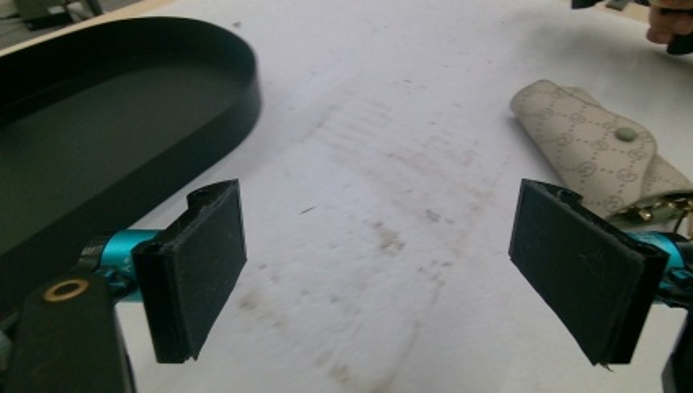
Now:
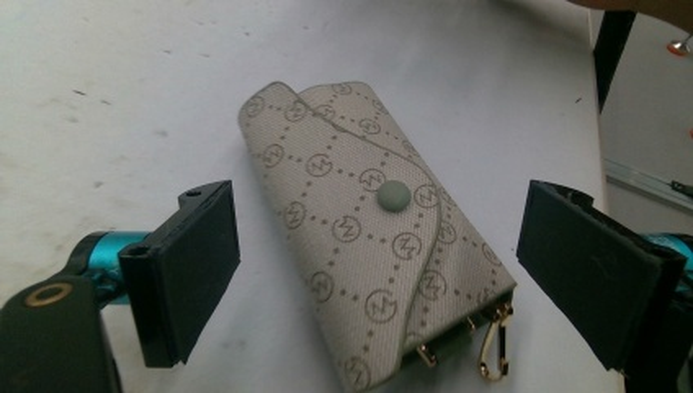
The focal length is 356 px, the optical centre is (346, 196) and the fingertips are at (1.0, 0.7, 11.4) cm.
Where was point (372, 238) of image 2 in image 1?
[615, 150]
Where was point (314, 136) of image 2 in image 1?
[572, 106]
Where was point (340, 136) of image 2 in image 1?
[588, 107]
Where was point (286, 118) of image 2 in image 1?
[552, 97]
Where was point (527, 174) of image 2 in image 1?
out of view
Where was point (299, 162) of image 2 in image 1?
[565, 116]
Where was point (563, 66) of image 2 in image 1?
out of view
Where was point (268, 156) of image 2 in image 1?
[543, 114]
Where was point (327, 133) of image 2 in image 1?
[580, 105]
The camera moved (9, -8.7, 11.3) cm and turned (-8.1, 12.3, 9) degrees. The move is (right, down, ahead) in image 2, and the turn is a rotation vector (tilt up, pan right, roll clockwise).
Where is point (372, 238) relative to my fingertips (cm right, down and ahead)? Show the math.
Match in image 1: (615, 150)
Lens distortion: small
Corrected for the turn = (615, 150) rotated by (8.1, -12.3, -9) degrees = (504, 74)
Parallax in y = 74 − 238 = -164 px
Pixels from centre = 74 − 196 = -122 px
Depth = (focal length × move down − pixels from centre × move ahead) / parallax = (356 × (-8.7) − (-122) × 11.3) / (-164) = (-3097.2 − (-1378.6)) / (-164) = -1718.6 / (-164) = 10.5 cm
Right of the camera = (x − centre x) × depth / focal length = (372 − 346) × 10.5 / 356 = 0.8 cm
Down from the camera = (y − centre y) × depth / focal length = (238 − 196) × 10.5 / 356 = 1.2 cm
Offset = (right, down, depth) − fingertips = (0.8, 1.2, 10.5) − (1.0, 0.7, 11.4) = (-0.2, 0.5, -0.9) cm
Would the fingertips close on that exact spot? yes
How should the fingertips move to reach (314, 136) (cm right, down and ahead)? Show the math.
Match in image 1: (572, 106)
Lens distortion: small
Corrected for the turn = (572, 106) rotated by (8.1, -12.3, -9) degrees = (466, 35)
Parallax in x = 466 − 314 = 152 px
Pixels from centre = 466 − 346 = 120 px
Depth = (focal length × move right − pixels from centre × move ahead) / parallax = (356 × 9 − 120 × 11.3) / 152 = (3204 − 1356) / 152 = 1848 / 152 = 12.2 cm
Right of the camera = (x − centre x) × depth / focal length = (314 − 346) × 12.2 / 356 = -1.1 cm
Down from the camera = (y − centre y) × depth / focal length = (136 − 196) × 12.2 / 356 = -2.1 cm
Offset = (right, down, depth) − fingertips = (-1.1, -2.1, 12.2) − (1.0, 0.7, 11.4) = (-2.1, -2.8, 0.8) cm
Would the fingertips close on that exact spot? no
